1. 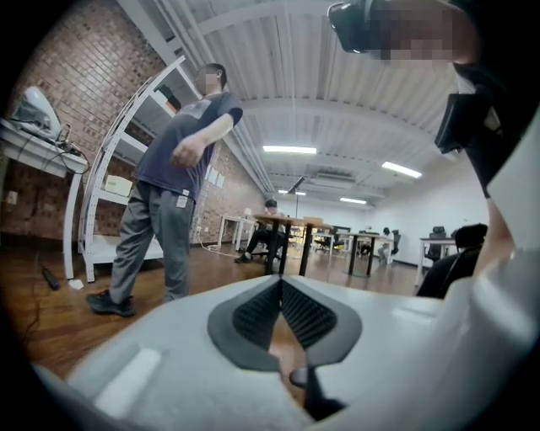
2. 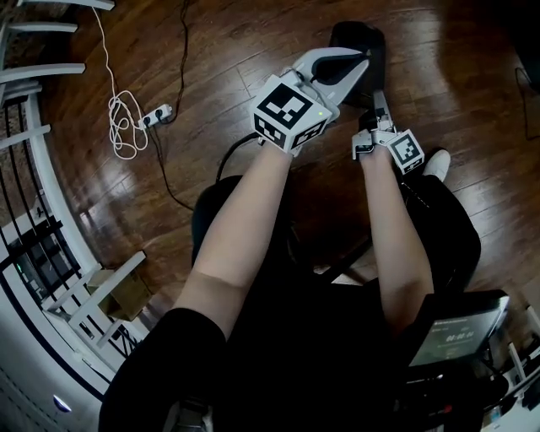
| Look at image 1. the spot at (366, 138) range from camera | 2.25 m |
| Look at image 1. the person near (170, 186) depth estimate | 0.45 m |
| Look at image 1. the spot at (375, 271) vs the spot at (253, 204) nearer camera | The spot at (375, 271) |
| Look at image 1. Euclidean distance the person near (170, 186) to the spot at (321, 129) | 3.08 m |
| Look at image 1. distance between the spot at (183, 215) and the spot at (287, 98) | 2.52 m |
